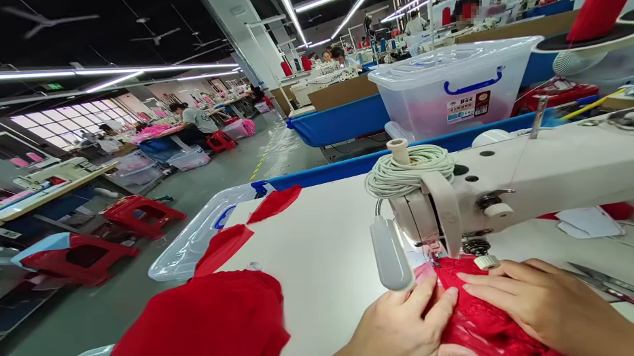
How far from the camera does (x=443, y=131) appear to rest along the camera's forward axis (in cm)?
75.2

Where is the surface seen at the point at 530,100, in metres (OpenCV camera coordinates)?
(1.580, -0.766, 1.435)

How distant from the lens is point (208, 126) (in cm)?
508.3

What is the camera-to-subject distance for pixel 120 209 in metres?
2.616

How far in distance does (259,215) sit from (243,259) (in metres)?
0.155

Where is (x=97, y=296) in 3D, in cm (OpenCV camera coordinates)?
(-189.3, 138.1, 211.2)

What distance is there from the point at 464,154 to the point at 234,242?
518 millimetres

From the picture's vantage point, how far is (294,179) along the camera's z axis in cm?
74.9

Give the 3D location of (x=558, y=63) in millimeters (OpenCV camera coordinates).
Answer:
(1346, -852, 1072)

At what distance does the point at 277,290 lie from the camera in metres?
0.340

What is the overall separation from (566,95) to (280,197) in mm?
1969

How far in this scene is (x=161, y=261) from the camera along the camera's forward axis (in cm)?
77.3

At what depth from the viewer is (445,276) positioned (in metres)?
0.266

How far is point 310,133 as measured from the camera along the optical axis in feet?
5.365

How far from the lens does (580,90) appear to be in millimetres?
1214

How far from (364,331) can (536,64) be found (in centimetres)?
287.9

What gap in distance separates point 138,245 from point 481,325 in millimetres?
3259
